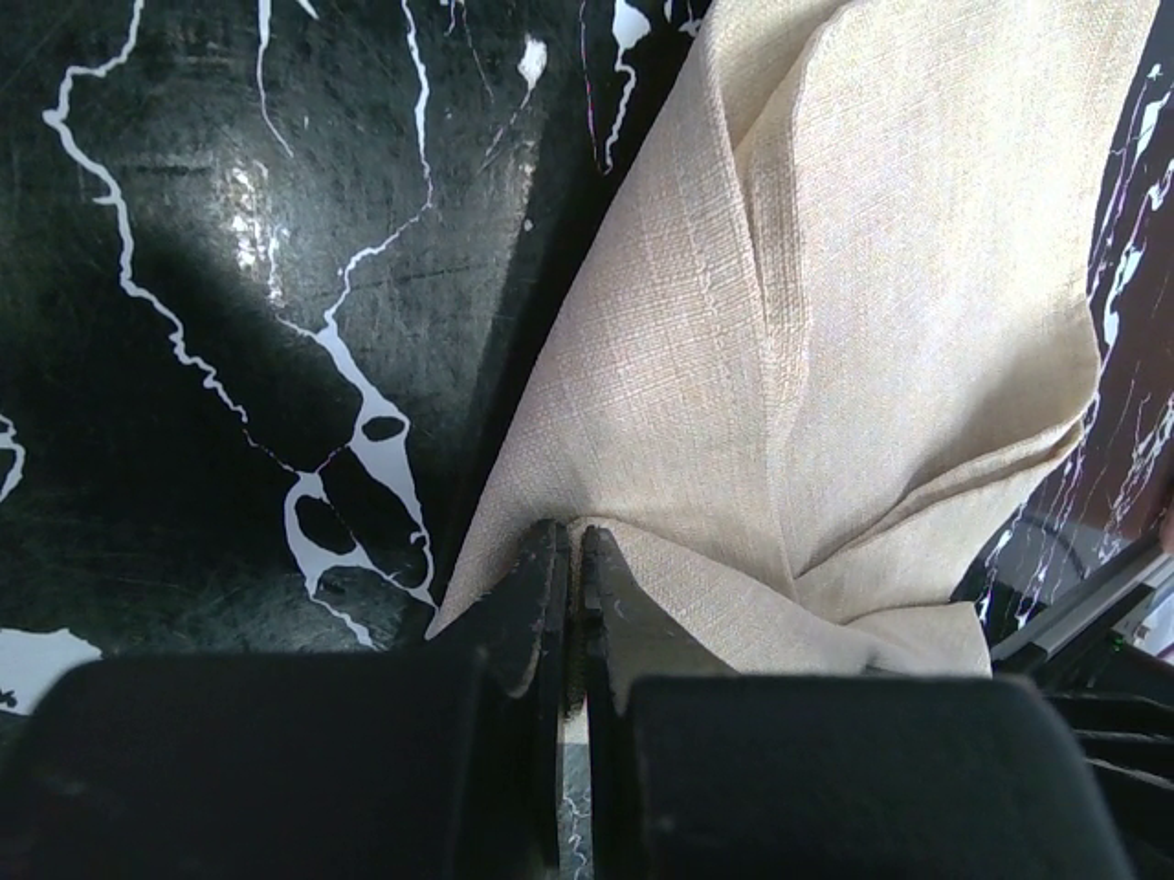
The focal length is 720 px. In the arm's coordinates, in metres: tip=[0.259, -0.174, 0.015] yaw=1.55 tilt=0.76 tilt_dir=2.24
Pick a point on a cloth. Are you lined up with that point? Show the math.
Cloth: pixel (817, 362)
Where the gripper would land if lowered vertically: (580, 539)
Offset right in the image ≈ 0.086 m
Offset up in the image ≈ 0.022 m
Image right, in the arm's axes = (cos(yaw), sin(yaw)) = (cos(1.55), sin(1.55)) = (0.021, 1.000)
Image up, in the arm's axes = (-sin(yaw), cos(yaw)) = (-1.000, 0.021)
Move = offset right * image right + offset up * image up = 0.086 * (0.021, 1.000) + 0.022 * (-1.000, 0.021) = (-0.020, 0.086) m
Goal = tip + move = (0.259, -0.174) + (-0.020, 0.086) = (0.239, -0.088) m
Distance to move = sqrt((-0.020)^2 + 0.086^2) = 0.088 m
Lined up (within 0.02 m)? 0.088 >= 0.02, so no
